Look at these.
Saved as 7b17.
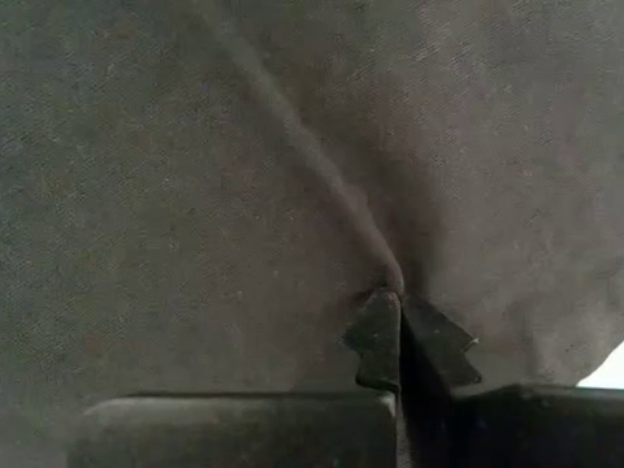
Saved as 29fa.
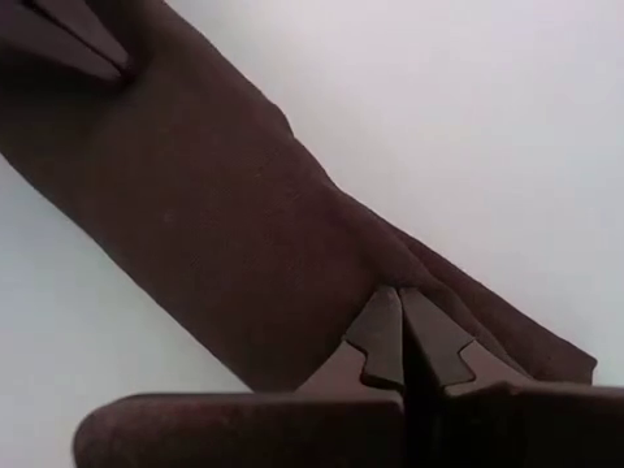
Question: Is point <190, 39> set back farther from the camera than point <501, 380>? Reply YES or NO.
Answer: YES

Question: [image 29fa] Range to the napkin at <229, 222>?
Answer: Approx. 0.124 meters

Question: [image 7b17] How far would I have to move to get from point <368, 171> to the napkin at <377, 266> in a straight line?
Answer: Approx. 0.024 meters

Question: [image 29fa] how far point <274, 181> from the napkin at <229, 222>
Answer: Approx. 0.018 meters

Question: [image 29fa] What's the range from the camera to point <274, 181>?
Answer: Approx. 0.124 meters

